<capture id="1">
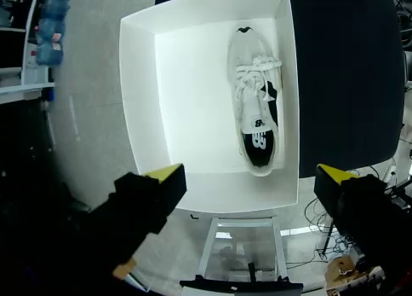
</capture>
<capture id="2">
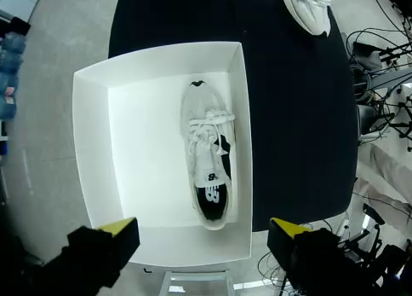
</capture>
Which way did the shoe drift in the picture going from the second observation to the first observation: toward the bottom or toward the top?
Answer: toward the top
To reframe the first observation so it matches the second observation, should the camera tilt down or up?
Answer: up
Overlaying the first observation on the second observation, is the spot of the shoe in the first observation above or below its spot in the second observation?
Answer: above
